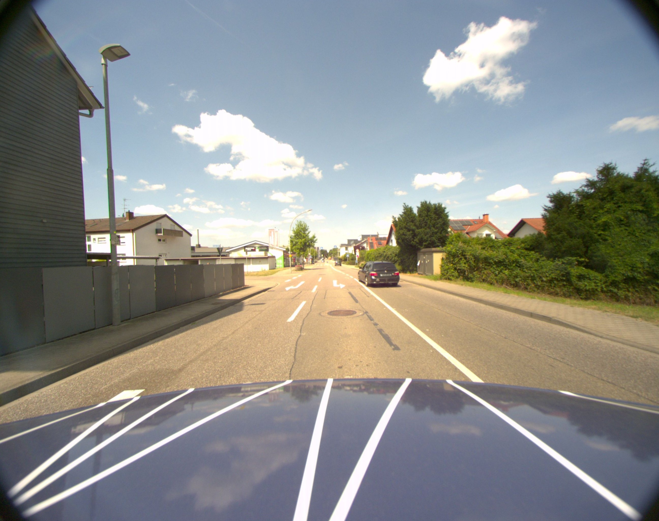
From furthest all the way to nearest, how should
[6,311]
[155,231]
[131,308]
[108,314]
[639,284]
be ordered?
1. [155,231]
2. [639,284]
3. [131,308]
4. [108,314]
5. [6,311]

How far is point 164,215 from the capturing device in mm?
41798

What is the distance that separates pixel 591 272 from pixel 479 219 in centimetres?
3233

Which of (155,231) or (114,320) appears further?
(155,231)

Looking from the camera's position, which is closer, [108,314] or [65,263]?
[108,314]

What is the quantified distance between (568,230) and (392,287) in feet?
36.1

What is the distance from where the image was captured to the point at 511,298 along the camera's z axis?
850cm

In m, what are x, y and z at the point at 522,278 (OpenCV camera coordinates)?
(11.05, 0.89, 13.34)

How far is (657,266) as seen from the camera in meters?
11.5

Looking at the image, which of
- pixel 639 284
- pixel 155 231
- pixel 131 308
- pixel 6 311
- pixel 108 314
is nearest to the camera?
pixel 6 311

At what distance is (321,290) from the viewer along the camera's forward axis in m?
13.2

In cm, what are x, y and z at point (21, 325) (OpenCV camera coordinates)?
(-542, 109, 405)

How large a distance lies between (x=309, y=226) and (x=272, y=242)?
6.90 meters

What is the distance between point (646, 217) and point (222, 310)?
21578mm

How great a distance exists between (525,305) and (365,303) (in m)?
5.08

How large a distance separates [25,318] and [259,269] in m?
34.3

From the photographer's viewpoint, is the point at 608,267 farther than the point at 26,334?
Yes

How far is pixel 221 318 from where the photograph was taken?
736 centimetres

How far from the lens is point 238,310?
857cm

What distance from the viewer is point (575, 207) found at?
1402cm

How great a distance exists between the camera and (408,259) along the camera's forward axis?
2212cm

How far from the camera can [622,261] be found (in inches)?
469

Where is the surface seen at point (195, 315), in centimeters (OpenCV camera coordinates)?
(-431, 167, 736)
